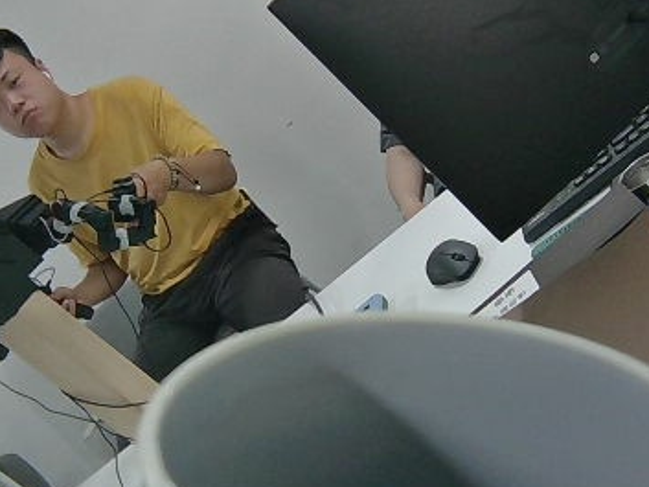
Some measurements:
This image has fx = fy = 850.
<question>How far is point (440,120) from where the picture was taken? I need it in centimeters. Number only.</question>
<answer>76.9</answer>
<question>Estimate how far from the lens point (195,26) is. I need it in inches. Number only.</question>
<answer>106.1</answer>
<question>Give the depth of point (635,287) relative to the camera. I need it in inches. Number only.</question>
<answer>25.7</answer>
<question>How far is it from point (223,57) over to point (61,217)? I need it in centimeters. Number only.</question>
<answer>126.6</answer>
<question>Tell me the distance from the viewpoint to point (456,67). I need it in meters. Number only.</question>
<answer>0.756</answer>
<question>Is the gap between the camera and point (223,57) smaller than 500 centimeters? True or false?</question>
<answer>True</answer>
